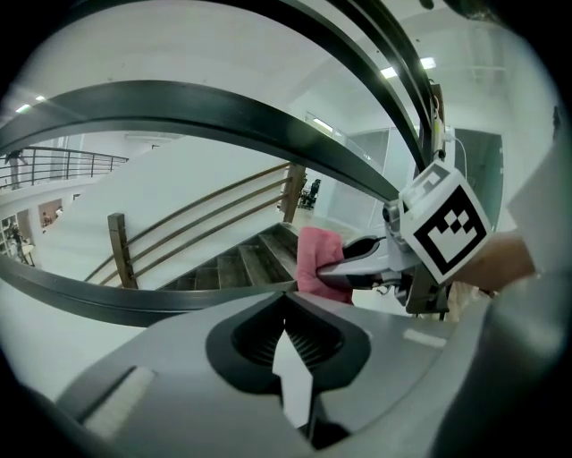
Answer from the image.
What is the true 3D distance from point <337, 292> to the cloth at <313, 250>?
6.0 cm.
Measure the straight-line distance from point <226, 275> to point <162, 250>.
77.6 cm.
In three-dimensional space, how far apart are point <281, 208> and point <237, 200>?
51.7 cm.
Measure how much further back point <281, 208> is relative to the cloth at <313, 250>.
139.7 cm.
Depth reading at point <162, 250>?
111.3 cm.
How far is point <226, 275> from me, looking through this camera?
108.3 cm.
